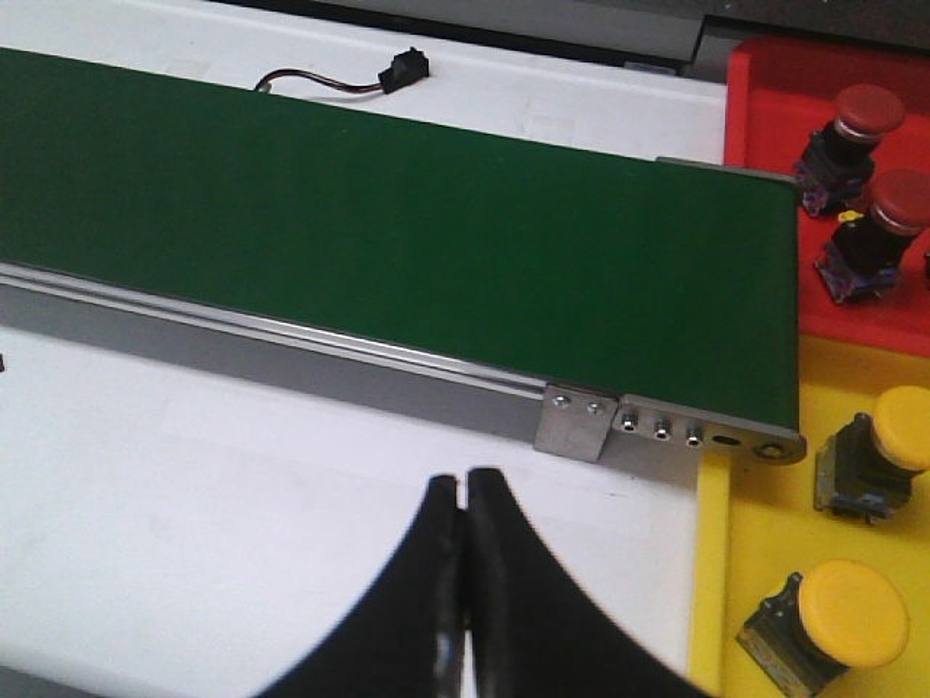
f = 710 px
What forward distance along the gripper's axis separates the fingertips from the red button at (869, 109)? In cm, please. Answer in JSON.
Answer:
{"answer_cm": 32.7}
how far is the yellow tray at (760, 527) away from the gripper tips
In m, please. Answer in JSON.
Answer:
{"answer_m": 0.284}
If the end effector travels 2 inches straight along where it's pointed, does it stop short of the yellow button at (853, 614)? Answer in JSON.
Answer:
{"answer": true}
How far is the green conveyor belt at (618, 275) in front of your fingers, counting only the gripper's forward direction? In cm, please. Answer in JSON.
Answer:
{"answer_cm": 24.3}
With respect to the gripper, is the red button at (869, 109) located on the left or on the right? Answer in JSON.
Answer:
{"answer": "right"}
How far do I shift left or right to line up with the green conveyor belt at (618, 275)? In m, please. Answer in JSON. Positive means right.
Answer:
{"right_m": 0.073}
